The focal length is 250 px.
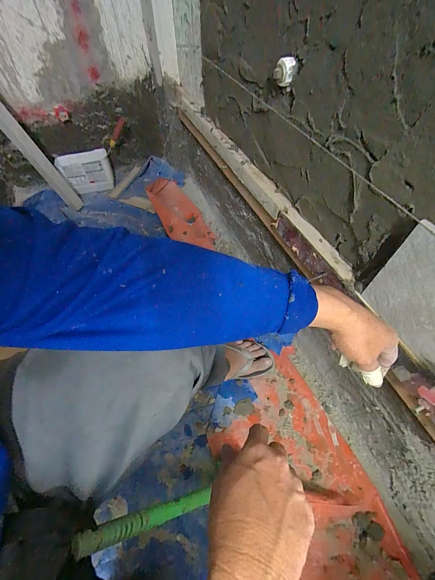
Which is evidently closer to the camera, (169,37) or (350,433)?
(350,433)

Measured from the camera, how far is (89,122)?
3.581 feet

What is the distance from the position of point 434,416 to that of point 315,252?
298mm

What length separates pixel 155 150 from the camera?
1251 millimetres

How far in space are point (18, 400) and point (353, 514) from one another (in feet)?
2.201

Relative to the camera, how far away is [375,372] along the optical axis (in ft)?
1.089

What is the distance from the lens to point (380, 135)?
317mm

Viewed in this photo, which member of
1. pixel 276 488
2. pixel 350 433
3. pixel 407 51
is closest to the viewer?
pixel 276 488

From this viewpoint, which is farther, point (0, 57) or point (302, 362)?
point (0, 57)

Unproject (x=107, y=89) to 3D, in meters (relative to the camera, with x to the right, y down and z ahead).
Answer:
(-0.447, -0.814, 1.036)

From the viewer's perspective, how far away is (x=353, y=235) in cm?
40.9

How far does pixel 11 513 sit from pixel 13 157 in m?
1.251

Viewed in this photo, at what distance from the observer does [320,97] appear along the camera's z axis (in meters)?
0.385

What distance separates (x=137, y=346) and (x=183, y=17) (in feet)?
3.238

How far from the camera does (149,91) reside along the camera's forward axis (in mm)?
1111

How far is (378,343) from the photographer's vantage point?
30.0 centimetres

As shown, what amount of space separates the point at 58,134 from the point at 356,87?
1.173 m

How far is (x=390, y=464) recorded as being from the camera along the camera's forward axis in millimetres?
539

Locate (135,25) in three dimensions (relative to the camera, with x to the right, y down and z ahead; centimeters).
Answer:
(-29.5, -95.5, 91.7)

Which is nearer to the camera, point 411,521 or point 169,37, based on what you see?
point 411,521

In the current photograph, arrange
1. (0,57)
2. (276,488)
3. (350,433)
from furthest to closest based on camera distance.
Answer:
(0,57)
(350,433)
(276,488)

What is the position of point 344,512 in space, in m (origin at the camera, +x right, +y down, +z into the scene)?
(0.266, 0.467, 0.534)

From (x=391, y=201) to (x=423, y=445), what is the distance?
1.373 ft
